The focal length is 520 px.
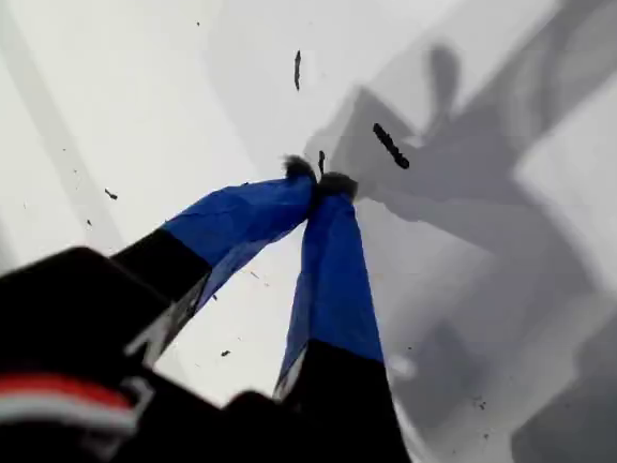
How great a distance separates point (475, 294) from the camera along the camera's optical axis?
0.545ft

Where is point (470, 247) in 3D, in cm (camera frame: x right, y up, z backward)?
(5.0, -0.5, -16.3)

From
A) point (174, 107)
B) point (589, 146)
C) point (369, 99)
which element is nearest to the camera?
point (589, 146)

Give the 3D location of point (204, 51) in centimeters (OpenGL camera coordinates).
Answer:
(-4.3, 7.4, -22.0)

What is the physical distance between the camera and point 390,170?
6.89 inches

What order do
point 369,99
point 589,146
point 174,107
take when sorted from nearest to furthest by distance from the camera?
point 589,146
point 369,99
point 174,107

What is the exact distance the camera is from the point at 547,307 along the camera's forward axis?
0.152 m

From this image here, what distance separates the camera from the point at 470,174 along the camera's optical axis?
0.515 ft

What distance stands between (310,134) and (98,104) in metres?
0.149

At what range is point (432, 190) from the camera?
0.167 meters

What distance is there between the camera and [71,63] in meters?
0.292

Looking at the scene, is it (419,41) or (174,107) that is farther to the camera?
(174,107)

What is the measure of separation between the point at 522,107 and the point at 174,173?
167mm

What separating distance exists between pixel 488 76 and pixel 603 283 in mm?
64

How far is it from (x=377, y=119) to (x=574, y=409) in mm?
107

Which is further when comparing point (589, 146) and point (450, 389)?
point (450, 389)

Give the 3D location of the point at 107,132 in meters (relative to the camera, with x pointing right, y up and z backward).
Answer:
(-0.108, 0.053, -0.286)

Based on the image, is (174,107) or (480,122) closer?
(480,122)

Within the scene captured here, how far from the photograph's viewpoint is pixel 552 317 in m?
0.152

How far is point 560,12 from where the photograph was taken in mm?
131

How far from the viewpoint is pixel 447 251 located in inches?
6.65

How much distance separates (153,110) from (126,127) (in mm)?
27
